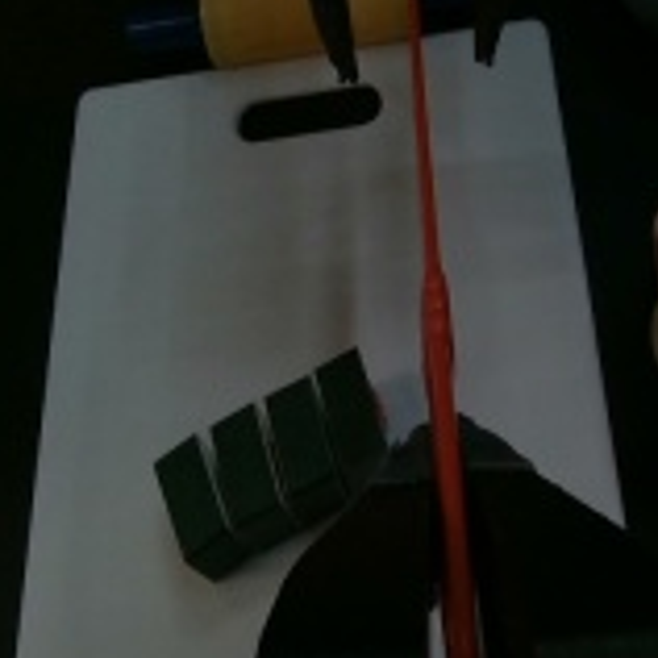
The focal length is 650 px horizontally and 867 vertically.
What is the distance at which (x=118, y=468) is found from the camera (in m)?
0.324

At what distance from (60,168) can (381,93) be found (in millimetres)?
186

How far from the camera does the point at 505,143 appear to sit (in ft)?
1.128

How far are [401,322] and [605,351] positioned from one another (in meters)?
0.099

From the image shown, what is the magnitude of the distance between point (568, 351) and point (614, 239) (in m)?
0.054

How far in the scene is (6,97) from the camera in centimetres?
42.4

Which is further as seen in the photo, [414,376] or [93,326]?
[93,326]

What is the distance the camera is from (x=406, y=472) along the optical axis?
0.364 feet

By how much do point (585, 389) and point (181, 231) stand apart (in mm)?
219

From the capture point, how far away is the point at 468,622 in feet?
0.321

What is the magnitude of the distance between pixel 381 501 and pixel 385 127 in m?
0.282

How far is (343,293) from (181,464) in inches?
4.05

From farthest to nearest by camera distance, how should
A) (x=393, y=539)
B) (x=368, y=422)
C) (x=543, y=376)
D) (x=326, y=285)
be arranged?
1. (x=326, y=285)
2. (x=543, y=376)
3. (x=368, y=422)
4. (x=393, y=539)

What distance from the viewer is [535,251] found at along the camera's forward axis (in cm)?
31.9

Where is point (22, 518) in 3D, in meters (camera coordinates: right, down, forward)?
(-0.144, 0.068, 0.325)

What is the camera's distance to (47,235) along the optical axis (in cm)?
38.2

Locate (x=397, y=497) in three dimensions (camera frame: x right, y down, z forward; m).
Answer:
(0.011, 0.020, 0.103)

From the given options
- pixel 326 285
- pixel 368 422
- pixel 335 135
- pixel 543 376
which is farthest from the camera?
pixel 335 135

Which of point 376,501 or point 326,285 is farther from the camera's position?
point 326,285

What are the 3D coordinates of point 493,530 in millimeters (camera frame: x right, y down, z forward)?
(24, 22, 93)

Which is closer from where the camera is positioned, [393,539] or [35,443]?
[393,539]

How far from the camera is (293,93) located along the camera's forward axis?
382 millimetres

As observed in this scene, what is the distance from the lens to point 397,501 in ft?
0.332
